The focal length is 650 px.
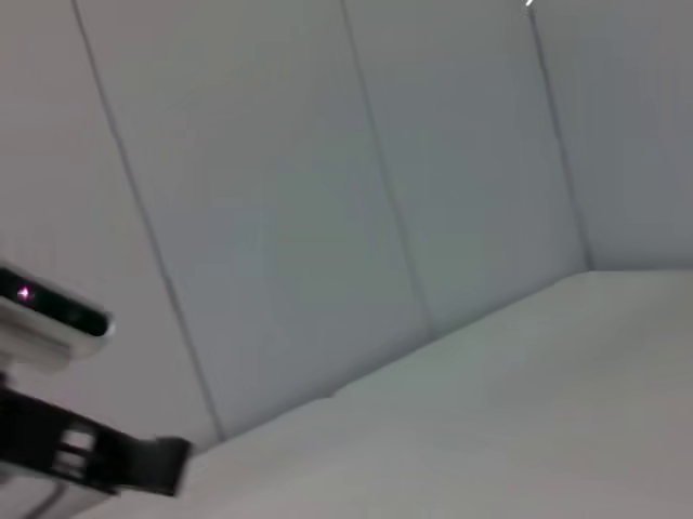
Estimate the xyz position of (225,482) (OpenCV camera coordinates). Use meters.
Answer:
(-0.144, 0.252, 0.750)

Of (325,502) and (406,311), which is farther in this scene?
(406,311)

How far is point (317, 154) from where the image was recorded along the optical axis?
3.181 feet

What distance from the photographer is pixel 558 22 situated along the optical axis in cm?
114.8

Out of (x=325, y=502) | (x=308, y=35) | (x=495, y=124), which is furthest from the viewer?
(x=495, y=124)

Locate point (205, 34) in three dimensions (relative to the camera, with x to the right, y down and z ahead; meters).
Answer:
(-0.196, -0.303, 0.879)

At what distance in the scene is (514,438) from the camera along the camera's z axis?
0.660 m

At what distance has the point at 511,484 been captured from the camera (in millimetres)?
575

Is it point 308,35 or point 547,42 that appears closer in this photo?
point 308,35

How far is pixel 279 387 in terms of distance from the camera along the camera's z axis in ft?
3.090

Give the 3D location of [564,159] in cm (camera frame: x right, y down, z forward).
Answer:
(39.6, -19.0, 123.1)

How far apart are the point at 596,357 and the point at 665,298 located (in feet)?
0.761

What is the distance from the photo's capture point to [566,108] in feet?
3.903

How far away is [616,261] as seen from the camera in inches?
47.41

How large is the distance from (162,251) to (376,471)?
1.303ft

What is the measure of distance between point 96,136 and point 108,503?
0.442 meters

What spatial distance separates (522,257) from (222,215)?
0.568 meters

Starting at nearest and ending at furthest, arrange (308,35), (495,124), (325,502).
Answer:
(325,502) < (308,35) < (495,124)

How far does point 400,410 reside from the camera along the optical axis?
819 mm

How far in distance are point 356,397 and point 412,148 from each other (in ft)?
1.346

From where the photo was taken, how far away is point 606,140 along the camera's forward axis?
1.139m

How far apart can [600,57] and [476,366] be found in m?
0.573
